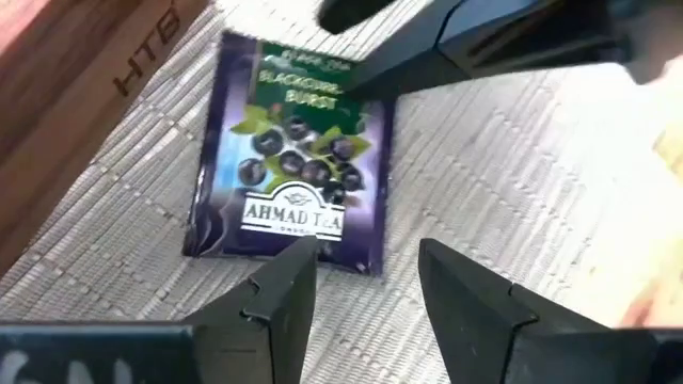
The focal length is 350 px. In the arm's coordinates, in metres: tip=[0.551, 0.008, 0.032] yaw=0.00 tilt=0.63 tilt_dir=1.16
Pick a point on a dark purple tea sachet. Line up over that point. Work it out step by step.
Dark purple tea sachet: pixel (292, 175)
Where the gripper would land: (361, 257)
Gap right in the image ≈ -0.026 m
Gap up in the image ≈ 0.028 m
Image right, in the arm's axes = (cos(yaw), sin(yaw)) = (cos(0.00), sin(0.00)) = (1.000, 0.000)
Image up, in the arm's axes = (-sin(yaw), cos(yaw)) = (0.000, 1.000)
Move = gap right · image right + gap up · image up = -0.026 · (1.000, 0.000) + 0.028 · (0.000, 1.000) = (-0.026, 0.028) m
Target = tip + move = (0.551, 0.008) + (-0.026, 0.028) = (0.525, 0.036) m
Length of the move = √((-0.026)² + 0.028²) = 0.038 m
Lined up already (within 0.02 m)? 0.038 ≥ 0.02, so no
